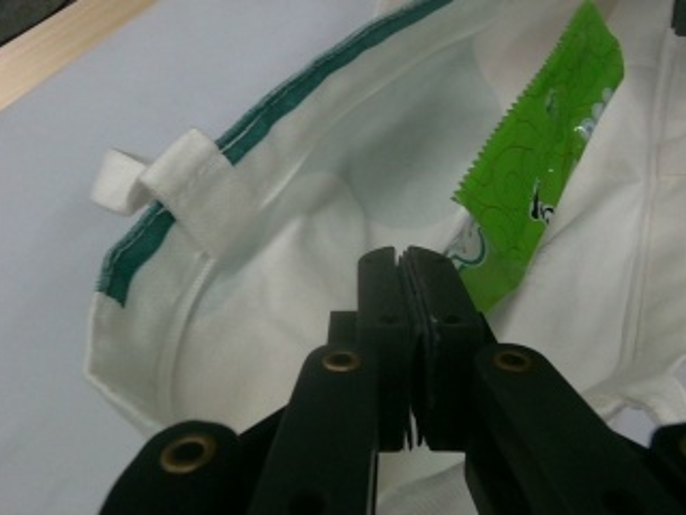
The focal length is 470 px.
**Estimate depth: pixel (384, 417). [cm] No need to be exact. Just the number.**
8

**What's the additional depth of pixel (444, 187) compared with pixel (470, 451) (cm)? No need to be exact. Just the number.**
18

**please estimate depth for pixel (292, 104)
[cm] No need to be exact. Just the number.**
16

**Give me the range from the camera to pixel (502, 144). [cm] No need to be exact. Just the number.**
13

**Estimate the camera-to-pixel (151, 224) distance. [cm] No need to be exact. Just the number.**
13

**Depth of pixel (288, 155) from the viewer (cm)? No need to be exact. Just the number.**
16

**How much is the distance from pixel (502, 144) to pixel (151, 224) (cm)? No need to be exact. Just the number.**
10

